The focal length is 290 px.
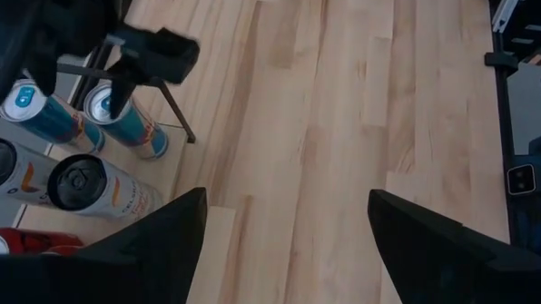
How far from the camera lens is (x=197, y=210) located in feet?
0.291

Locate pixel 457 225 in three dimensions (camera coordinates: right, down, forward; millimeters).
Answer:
(50, 19, 77)

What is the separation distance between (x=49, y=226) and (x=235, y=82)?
36.1 cm

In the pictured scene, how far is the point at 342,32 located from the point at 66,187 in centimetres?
52.9

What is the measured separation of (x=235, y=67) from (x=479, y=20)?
1.675 feet

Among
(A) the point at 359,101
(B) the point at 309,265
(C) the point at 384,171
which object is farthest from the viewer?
(A) the point at 359,101

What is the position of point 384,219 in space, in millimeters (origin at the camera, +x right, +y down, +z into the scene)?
(38, 22, 97)

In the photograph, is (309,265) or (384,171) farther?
(384,171)

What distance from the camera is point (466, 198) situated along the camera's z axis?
478mm

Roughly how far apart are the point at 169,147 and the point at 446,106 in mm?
487

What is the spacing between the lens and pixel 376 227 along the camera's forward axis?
0.336ft

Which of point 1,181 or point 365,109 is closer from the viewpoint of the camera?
point 1,181

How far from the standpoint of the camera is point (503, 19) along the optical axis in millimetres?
590

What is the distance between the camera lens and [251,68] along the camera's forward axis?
0.547 m

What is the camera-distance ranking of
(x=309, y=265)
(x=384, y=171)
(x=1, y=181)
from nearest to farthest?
(x=1, y=181) → (x=309, y=265) → (x=384, y=171)

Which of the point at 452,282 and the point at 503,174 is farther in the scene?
the point at 503,174

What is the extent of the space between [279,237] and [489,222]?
0.338m

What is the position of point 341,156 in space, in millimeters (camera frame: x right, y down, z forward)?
(120, 8, 495)

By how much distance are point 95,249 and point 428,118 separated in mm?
568

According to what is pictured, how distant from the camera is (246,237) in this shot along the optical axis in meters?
0.448

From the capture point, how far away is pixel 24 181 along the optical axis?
28.2cm

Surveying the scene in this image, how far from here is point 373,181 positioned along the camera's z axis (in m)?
0.482

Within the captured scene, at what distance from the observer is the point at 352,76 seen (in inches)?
21.53
